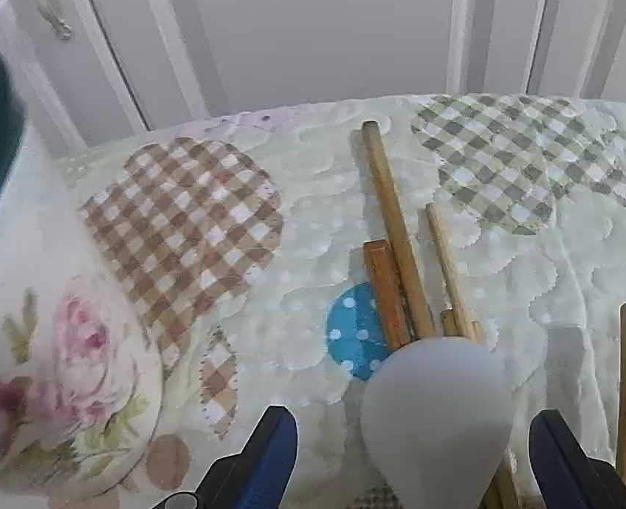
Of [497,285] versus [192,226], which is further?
[192,226]

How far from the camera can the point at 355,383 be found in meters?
0.158

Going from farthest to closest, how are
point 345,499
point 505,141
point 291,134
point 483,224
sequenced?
point 291,134 → point 505,141 → point 483,224 → point 345,499

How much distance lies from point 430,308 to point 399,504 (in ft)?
0.242

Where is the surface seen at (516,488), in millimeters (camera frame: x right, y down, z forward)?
(64, 76, 123)

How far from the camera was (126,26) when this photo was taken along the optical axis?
1.257ft

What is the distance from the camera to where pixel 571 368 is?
5.67 inches

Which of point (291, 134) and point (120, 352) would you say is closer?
point (120, 352)

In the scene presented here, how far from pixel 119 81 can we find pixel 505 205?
41.7cm

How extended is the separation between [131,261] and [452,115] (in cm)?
17.8

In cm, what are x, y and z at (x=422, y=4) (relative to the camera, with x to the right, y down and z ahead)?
(9.2, -24.5, 38.6)

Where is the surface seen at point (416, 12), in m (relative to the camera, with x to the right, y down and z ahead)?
(0.088, -0.240, 0.394)

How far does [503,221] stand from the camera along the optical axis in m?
0.185

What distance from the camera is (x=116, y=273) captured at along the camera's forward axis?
0.209 metres

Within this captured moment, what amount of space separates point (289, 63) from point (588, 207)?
347 millimetres

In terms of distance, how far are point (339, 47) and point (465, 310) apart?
35.3 cm

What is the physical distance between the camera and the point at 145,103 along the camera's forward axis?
46.4 cm

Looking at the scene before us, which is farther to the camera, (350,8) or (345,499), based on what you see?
(350,8)

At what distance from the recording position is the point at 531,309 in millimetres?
160

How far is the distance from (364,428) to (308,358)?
1.39 inches

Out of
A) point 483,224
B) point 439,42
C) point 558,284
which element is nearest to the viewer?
point 558,284

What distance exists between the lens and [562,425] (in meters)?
0.092

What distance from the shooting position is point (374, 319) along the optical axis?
0.171 metres
